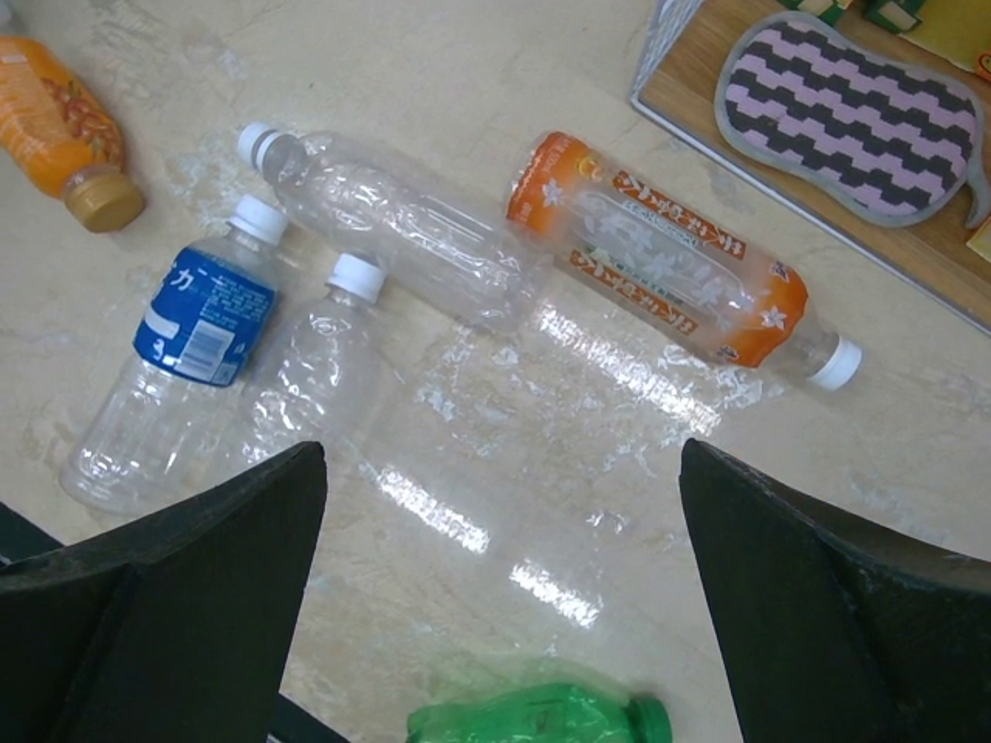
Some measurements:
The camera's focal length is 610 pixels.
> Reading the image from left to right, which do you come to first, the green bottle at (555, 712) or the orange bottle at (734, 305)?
The green bottle.
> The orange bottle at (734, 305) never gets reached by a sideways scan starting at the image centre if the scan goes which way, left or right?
Left.
